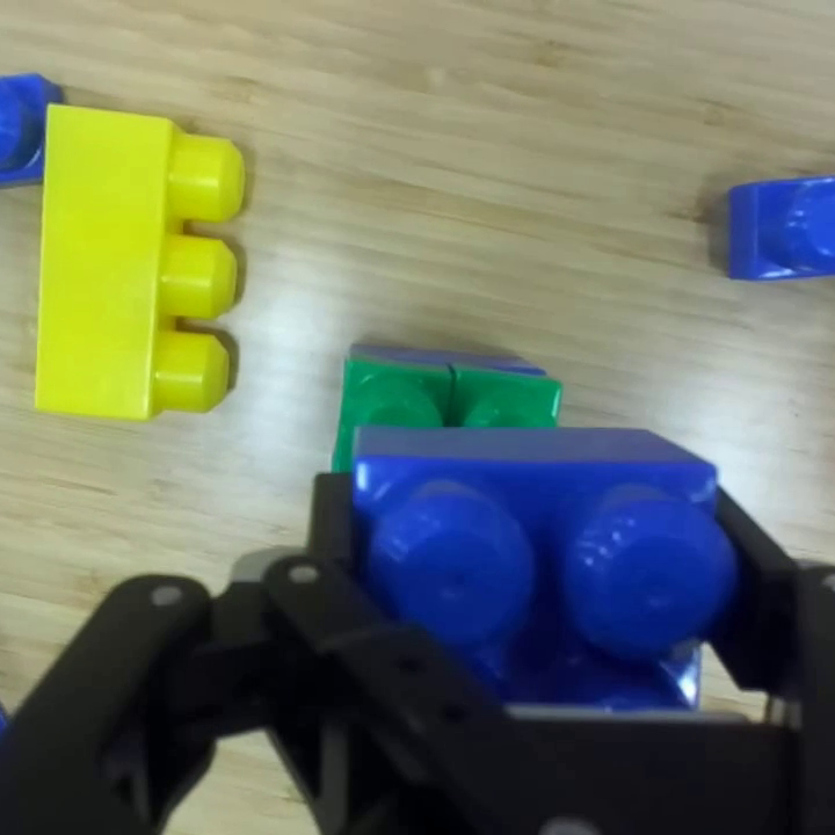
[request] Would the centre of the photo get closer to the yellow brick @ (142, 178) if the yellow brick @ (142, 178) were nudged slightly leftward? Answer in JSON.
[reply] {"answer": "no"}
[request] In a selfie-style mirrored version of this photo, is the yellow brick @ (142, 178) on the left side? Answer in JSON.
[reply] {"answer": "no"}
